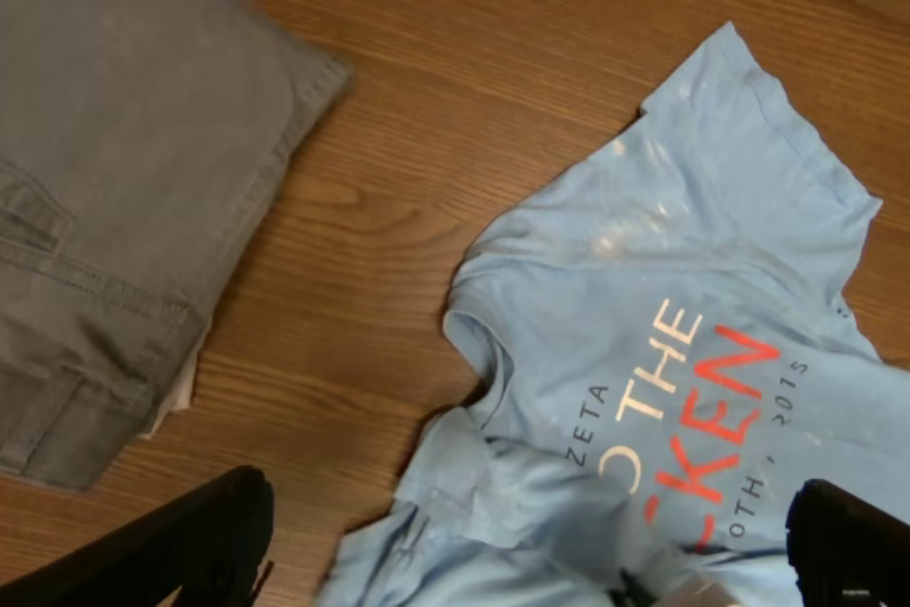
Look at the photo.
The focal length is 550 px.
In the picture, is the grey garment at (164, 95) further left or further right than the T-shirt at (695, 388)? left
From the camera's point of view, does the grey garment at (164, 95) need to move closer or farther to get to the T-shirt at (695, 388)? farther
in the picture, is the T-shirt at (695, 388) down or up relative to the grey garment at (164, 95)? down
